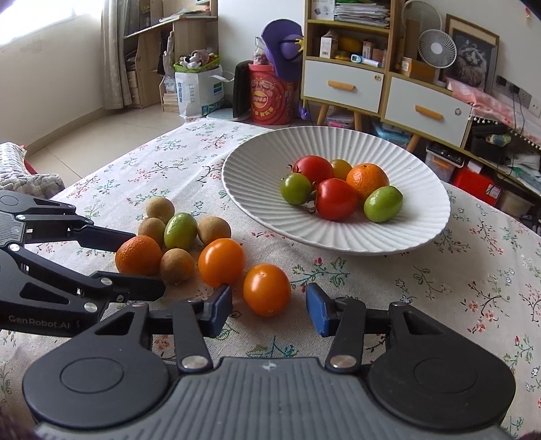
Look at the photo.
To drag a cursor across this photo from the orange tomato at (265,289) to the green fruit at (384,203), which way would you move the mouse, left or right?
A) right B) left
A) right
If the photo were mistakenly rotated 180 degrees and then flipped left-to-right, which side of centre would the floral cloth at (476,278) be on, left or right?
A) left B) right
B) right
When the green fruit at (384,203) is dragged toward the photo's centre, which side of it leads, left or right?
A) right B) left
B) left
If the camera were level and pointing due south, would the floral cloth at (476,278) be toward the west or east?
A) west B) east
A) west
